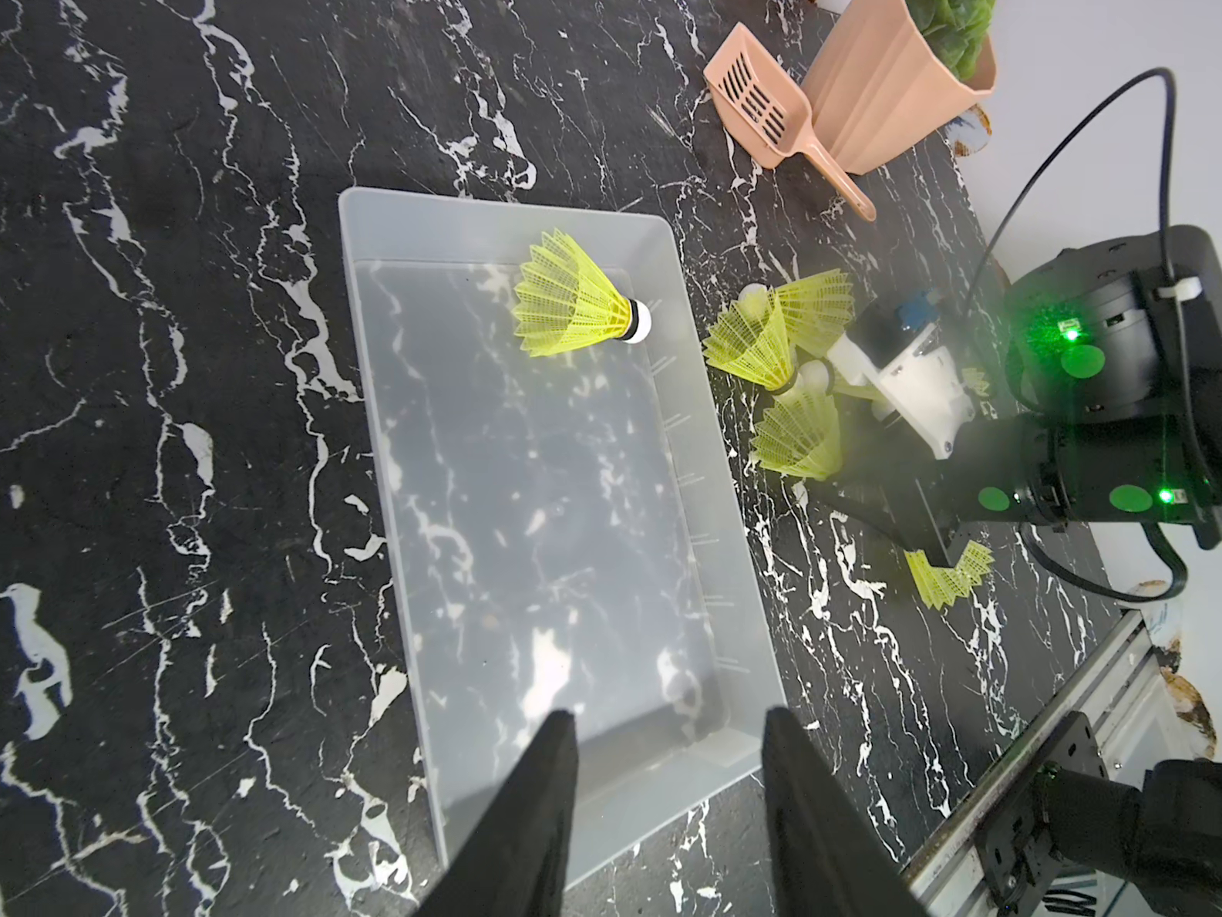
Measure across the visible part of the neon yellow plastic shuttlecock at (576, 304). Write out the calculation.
True size ≈ 5.8 cm
Edges: (530, 354), (604, 274)
Size in pixels = √((604 − 530)² + (354 − 274)²) = 109 px
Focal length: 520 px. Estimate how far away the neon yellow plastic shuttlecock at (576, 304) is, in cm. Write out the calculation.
Distance from the camera = focal length × true size ÷ size in pixels = 520 × 5.8 ÷ 109 = 27.7 cm
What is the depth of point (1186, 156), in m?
0.522
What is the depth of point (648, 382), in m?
0.341
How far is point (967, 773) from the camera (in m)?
0.414
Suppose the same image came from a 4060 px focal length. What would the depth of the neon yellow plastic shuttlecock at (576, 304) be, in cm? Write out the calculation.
Distance from the camera = focal length × true size ÷ size in pixels = 4060 × 5.8 ÷ 109 = 216.0 cm
